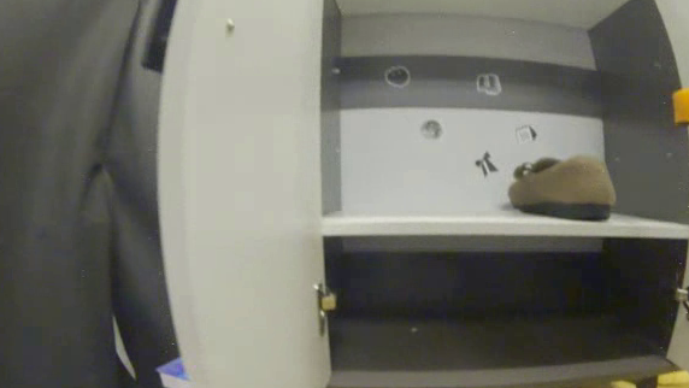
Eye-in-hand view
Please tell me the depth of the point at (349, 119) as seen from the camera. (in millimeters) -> 695 millimetres
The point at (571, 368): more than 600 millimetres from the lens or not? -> No
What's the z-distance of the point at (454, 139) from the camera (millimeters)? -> 657 millimetres
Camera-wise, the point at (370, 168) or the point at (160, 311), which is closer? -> The point at (370, 168)
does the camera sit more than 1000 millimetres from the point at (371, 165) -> No
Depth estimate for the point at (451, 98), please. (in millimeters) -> 661 millimetres
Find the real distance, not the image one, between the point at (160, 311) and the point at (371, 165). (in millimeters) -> 795 millimetres
